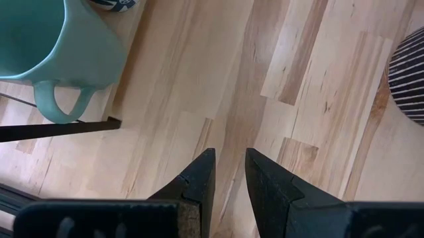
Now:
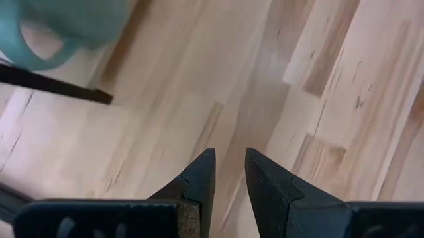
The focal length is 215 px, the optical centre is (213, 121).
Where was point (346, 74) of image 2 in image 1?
[314, 83]
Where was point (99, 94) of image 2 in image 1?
[111, 122]
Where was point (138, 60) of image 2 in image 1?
[138, 88]
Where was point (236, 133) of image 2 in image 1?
[225, 142]
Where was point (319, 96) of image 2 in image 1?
[293, 105]
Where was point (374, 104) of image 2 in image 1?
[340, 107]
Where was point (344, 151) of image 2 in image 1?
[317, 148]
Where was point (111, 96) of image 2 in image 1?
[120, 121]
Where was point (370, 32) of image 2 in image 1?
[332, 45]
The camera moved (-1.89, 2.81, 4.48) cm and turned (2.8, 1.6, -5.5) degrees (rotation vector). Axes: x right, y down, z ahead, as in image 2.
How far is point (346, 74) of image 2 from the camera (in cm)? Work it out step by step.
Match in image 1: (314, 83)
Lens distortion: small
Without the rotation = (314, 83) rotated by (-2.8, -1.6, 5.5) degrees = (309, 103)
Disparity in x = 309 - 346 = -37 px
Pixels from centre = 309 - 213 = 96 px
Depth = (focal length * move right - pixels from centre * move ahead) / disparity = (215 * (-1.89) - 96 * 4.48) / (-37) = (-406.35 - 430.08) / (-37) = -836.43 / (-37) = 22.6 cm
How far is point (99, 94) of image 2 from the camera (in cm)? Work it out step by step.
Match in image 1: (111, 122)
Lens distortion: small
Without the rotation = (111, 122) rotated by (-2.8, -1.6, 5.5) degrees = (103, 122)
Disparity in y = 122 - 94 = 28 px
Pixels from centre = 122 - 121 = 1 px
Depth = (focal length * move down - pixels from centre * move ahead) / disparity = (215 * 2.81 - 1 * 4.48) / 28 = (604.15 - 4.48) / 28 = 599.67 / 28 = 21.4 cm
